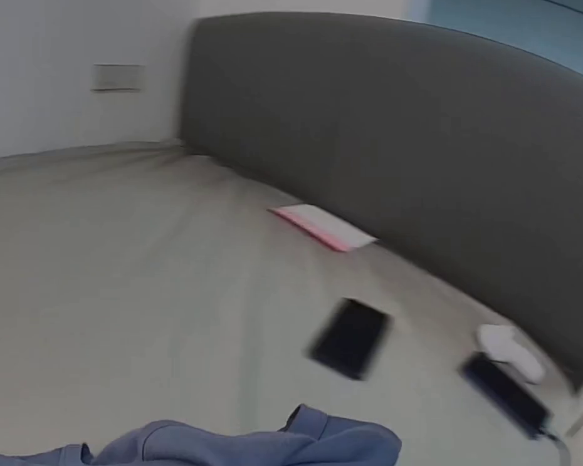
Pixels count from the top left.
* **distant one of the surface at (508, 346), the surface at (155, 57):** the surface at (155, 57)
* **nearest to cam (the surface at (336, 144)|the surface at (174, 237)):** the surface at (174, 237)
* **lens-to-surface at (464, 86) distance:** 628mm
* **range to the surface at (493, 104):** 598mm
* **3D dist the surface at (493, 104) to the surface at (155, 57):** 1094mm
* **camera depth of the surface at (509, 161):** 595mm
